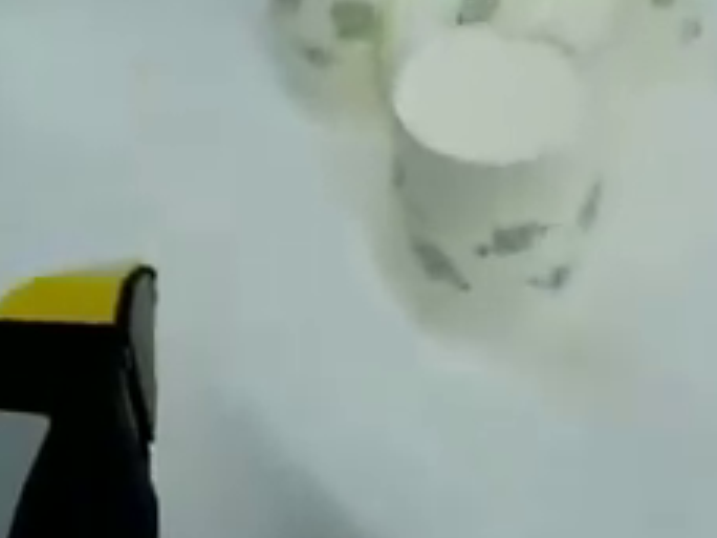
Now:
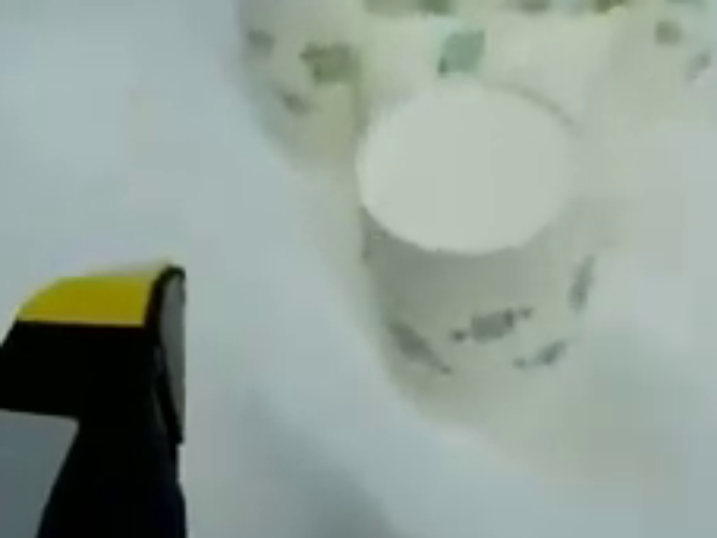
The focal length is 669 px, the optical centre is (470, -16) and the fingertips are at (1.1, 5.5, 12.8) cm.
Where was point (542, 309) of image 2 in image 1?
[556, 230]
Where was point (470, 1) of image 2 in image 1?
out of view
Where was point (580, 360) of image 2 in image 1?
[585, 288]
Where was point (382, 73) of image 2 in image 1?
[399, 32]
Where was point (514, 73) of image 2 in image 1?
[527, 27]
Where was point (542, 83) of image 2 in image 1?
[556, 30]
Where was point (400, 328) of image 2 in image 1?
[426, 249]
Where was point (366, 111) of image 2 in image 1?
[389, 62]
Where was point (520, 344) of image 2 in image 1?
[536, 261]
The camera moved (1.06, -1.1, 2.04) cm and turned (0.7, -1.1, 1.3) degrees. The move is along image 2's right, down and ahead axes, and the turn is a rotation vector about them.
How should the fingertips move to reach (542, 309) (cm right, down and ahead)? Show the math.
In image 1: (556, 230)
Lens distortion: too large to triangulate
Estimated depth ≈ 14.6 cm
Right of the camera ≈ 1.7 cm
Down from the camera ≈ 7.8 cm
From the fingertips = (right, down, depth) − fingertips = (1.7, 7.8, 14.6) − (1.1, 5.5, 12.8) = (0.6, 2.3, 1.8) cm
Between the fingers? no
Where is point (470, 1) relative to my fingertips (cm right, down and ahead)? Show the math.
In image 1: out of view, so can't triangulate
Estimated depth ≈ 25.8 cm
Right of the camera = (x − centre x) × depth / focal length = (470 − 470) × 25.8 / 669 = 0.0 cm
Down from the camera = (y − centre y) × depth / focal length = (1 − (-16)) × 25.8 / 669 = 0.7 cm
From the fingertips = (right, down, depth) − fingertips = (0.0, 0.7, 25.8) − (1.1, 5.5, 12.8) = (-1.1, -4.8, 13.0) cm
Between the fingers? no
